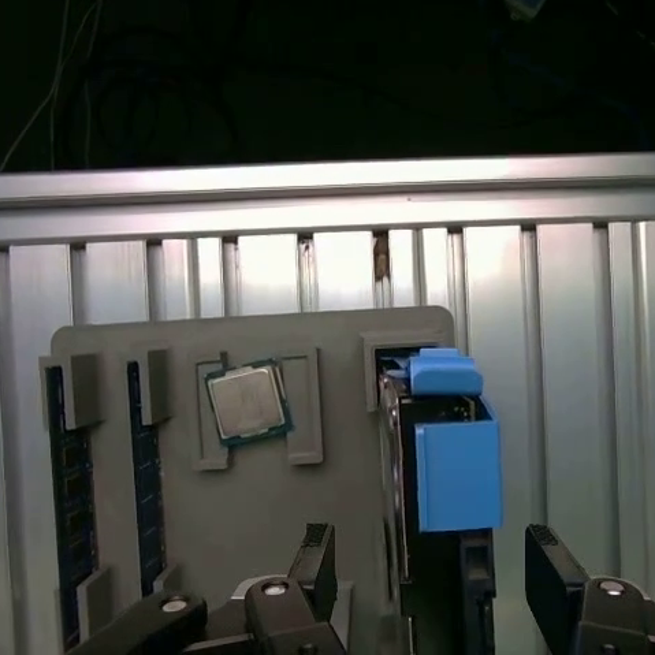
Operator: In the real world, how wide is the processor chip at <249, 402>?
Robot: 1.4 in
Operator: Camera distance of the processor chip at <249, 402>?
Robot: 10.4 in
